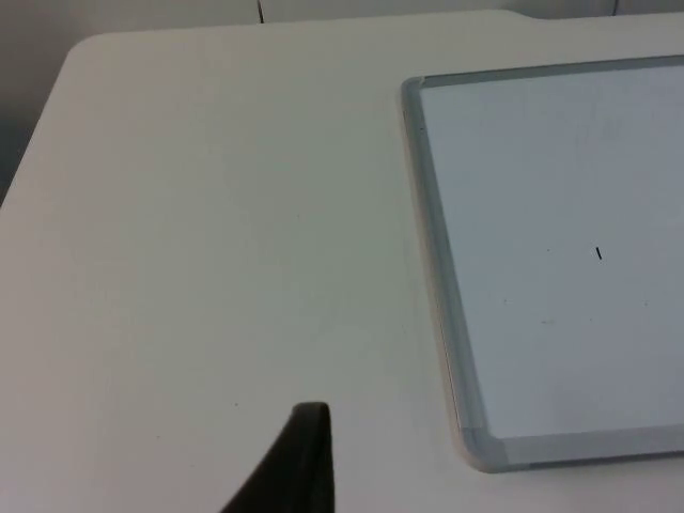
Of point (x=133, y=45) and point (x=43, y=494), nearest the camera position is point (x=43, y=494).
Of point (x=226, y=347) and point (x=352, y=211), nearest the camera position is point (x=226, y=347).
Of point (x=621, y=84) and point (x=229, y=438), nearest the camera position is point (x=229, y=438).
